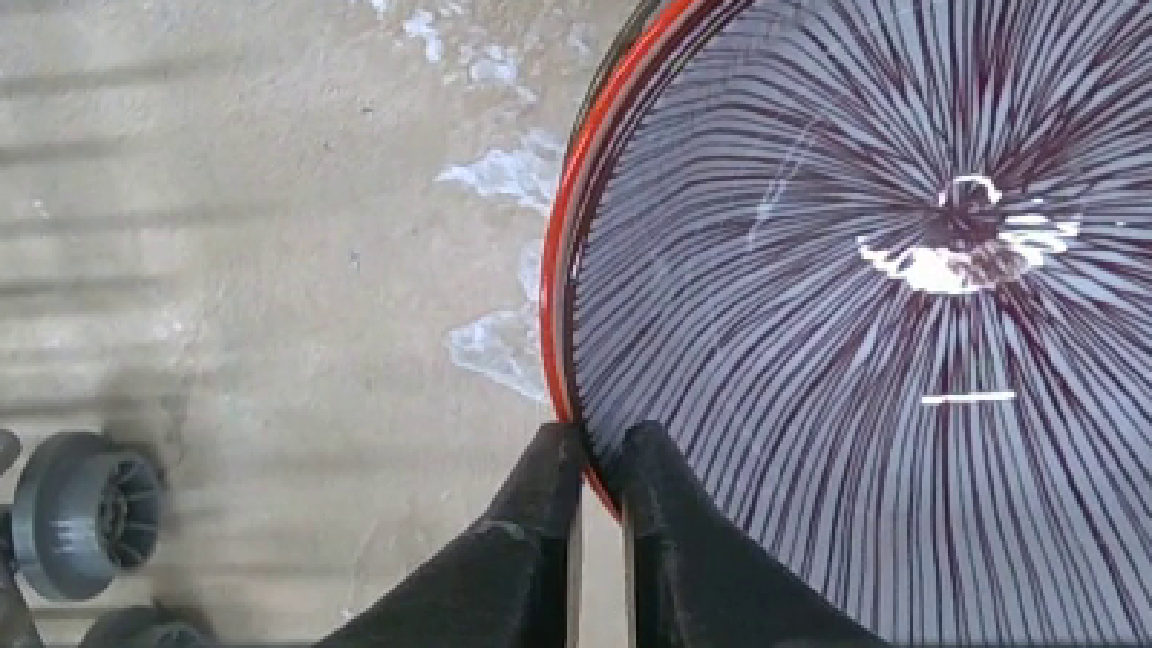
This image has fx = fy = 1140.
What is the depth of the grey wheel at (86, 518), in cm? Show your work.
Physical span: about 3.5 cm
Opposite edges: (86, 433), (86, 600)
Span in pixels = 600 - 433 = 167 px
Distance from the camera = focal length * physical span / span in pixels = 1140 * 3.5 / 167 = 23.9 cm
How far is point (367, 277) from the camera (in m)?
0.233
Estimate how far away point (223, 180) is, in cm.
22.6
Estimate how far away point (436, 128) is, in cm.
21.8
